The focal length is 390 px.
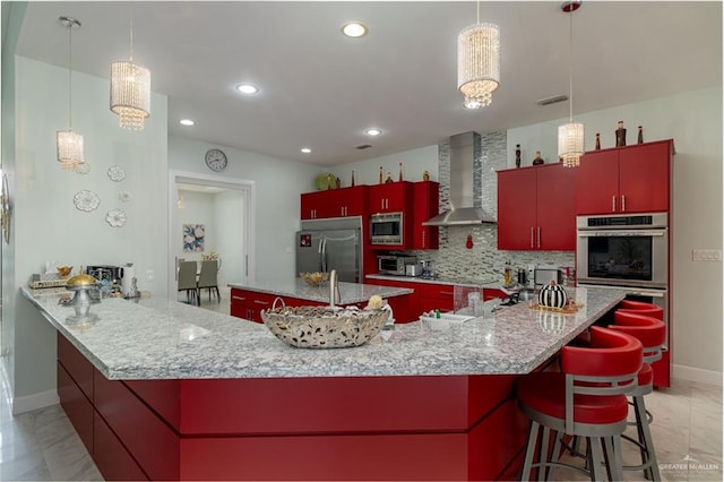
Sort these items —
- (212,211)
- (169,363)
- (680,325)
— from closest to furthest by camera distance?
(169,363) → (680,325) → (212,211)

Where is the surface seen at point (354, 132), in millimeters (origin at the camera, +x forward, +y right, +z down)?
(4918, -92, -1358)

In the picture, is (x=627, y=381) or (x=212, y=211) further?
(x=212, y=211)

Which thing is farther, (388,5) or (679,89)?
(679,89)

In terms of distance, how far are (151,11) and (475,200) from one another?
401cm

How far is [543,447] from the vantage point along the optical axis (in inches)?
69.0

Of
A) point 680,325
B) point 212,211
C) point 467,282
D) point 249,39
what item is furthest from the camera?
point 212,211

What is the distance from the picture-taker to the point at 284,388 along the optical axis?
129 centimetres

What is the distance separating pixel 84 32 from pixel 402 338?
294 cm

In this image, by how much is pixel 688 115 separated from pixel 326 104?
136 inches

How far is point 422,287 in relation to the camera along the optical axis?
16.5ft

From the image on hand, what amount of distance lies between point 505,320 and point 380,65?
85.1 inches

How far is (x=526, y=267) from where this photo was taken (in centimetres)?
475

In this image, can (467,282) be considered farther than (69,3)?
Yes

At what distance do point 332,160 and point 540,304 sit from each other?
4.72 m

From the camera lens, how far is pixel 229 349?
4.32 feet

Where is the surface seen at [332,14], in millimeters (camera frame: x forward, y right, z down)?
(2412, -185, -1399)

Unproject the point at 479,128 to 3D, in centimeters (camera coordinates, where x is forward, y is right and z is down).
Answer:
(480, 144, -138)

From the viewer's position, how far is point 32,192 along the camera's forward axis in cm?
304

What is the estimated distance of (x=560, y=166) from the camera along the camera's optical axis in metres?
4.14

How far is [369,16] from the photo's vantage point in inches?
95.6

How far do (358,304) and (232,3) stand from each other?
2.39 metres

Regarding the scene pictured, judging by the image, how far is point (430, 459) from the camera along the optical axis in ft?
4.39
